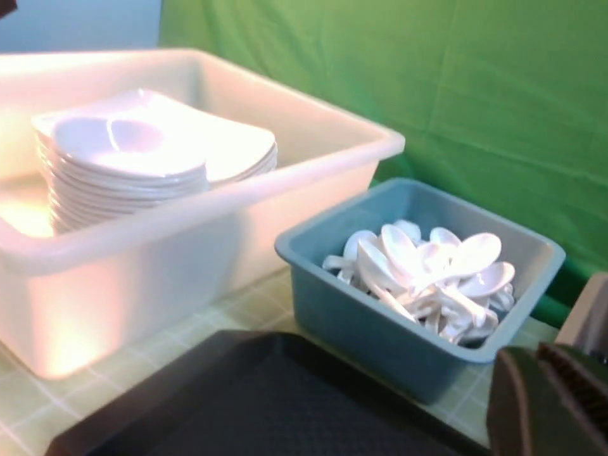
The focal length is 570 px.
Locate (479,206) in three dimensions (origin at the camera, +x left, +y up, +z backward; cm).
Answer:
(-20.2, 2.5, -65.6)

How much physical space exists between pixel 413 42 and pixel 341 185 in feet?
0.644

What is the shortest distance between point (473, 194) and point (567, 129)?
12.6 cm

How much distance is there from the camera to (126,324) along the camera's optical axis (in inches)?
18.54

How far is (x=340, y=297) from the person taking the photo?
1.563 ft

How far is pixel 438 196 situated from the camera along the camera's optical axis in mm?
642

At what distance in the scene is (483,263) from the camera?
1.836ft

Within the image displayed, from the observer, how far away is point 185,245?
1.554ft

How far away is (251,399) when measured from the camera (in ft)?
1.497

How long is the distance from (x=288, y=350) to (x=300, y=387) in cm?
3.6

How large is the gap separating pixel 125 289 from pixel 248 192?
124mm

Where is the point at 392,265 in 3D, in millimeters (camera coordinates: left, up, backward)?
(-84, -36, -540)

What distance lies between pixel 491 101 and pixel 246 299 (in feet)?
1.106

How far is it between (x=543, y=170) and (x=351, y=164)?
20.9 centimetres

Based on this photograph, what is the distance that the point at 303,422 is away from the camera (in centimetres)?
43.9

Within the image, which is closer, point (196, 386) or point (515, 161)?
point (196, 386)

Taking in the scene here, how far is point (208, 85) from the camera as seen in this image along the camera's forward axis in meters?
0.829

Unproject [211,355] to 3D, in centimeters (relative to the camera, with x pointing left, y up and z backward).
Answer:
(7.4, -10.2, -46.2)

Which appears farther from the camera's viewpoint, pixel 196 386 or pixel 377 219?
pixel 377 219

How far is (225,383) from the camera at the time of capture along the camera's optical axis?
0.462 m

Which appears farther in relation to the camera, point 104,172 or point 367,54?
point 367,54
